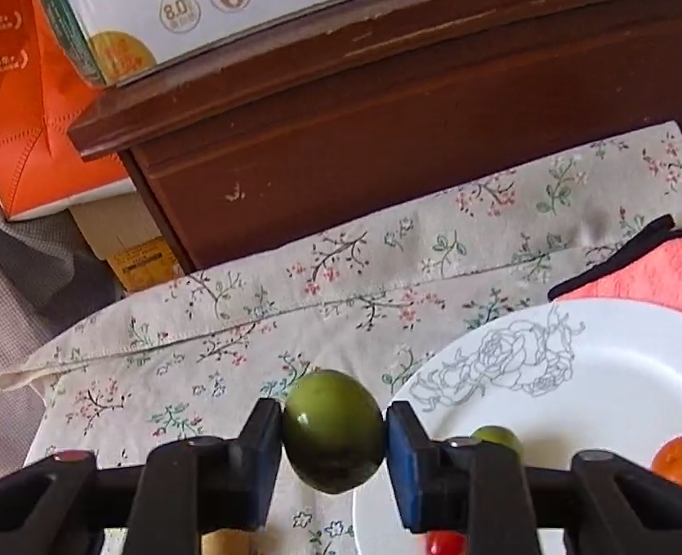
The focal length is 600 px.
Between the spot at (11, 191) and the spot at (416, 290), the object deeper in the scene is the spot at (11, 191).
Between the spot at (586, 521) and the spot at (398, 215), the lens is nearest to the spot at (586, 521).
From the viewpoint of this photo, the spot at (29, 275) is 58.8 centimetres away.
